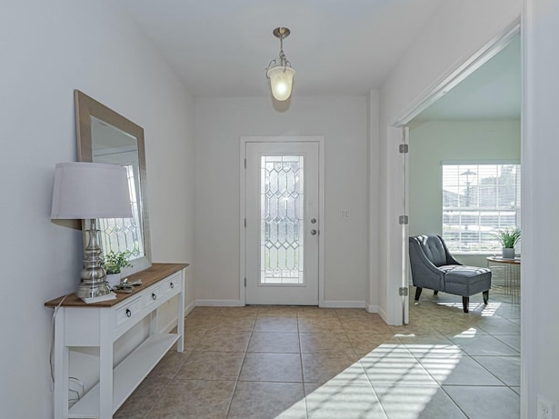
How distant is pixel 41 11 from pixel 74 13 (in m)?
0.31

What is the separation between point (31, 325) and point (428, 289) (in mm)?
4622

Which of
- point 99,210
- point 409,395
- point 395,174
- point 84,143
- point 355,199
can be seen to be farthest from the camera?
point 355,199

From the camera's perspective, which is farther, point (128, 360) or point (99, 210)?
point (128, 360)

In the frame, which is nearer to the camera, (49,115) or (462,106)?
(49,115)

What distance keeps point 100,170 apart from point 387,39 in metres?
2.52

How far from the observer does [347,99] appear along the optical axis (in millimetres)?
4535

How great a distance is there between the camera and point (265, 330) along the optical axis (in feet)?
12.0

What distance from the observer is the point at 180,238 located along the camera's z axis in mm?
3935

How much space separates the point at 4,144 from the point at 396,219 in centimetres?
333

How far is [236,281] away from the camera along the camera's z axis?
4599 millimetres

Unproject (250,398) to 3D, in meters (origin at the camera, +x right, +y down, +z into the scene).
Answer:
(-0.18, 1.19, 2.32)

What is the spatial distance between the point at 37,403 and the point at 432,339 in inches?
121

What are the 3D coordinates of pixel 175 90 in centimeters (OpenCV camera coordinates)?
(-107, -123, 381)

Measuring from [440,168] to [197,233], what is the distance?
12.8ft

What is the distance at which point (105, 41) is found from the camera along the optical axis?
232 centimetres

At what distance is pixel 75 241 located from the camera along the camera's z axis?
201 centimetres

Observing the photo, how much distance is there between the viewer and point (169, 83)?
3590 millimetres

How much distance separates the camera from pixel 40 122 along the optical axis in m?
1.69

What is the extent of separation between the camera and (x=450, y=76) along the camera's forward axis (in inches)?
96.0

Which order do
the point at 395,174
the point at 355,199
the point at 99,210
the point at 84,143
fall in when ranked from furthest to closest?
the point at 355,199 → the point at 395,174 → the point at 84,143 → the point at 99,210

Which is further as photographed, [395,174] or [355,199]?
[355,199]

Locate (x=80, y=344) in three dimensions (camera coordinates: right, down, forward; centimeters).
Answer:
(-94, 63, 174)
